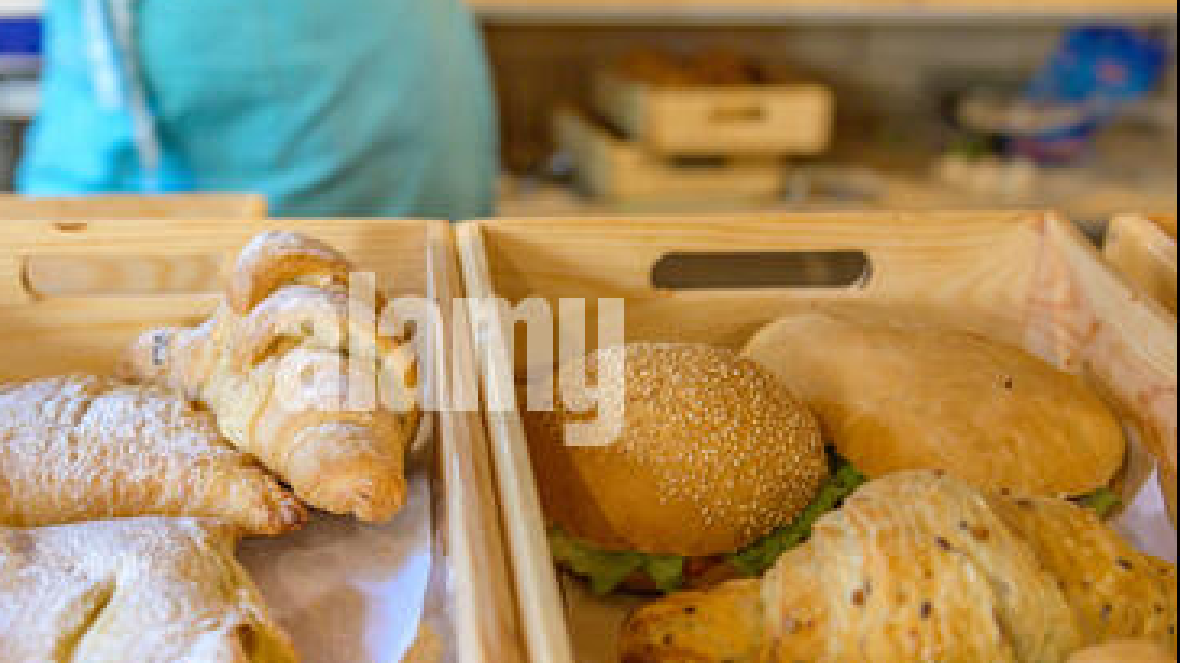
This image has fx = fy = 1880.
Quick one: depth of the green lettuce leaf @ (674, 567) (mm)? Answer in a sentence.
The camera sees the green lettuce leaf @ (674, 567) at a depth of 560 millimetres.
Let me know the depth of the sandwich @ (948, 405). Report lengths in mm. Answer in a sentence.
The z-distance from the camera to the sandwich @ (948, 405) is 573 millimetres.
